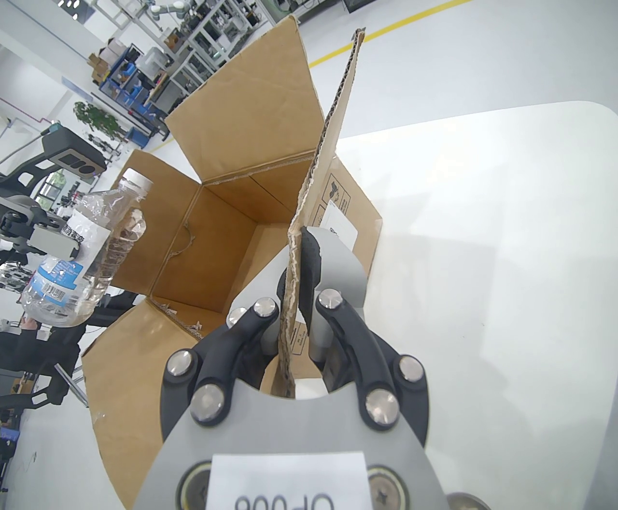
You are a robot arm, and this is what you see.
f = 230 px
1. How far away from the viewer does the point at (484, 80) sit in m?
1.048 metres.
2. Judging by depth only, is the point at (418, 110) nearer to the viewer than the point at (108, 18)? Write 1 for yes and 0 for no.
1
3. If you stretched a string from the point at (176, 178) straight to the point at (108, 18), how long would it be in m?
5.680 metres.
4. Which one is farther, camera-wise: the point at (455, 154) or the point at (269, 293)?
The point at (455, 154).
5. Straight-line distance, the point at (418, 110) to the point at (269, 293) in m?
1.499 metres.
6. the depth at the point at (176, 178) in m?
0.373 metres.
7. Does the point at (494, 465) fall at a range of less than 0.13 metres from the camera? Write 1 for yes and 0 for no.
0
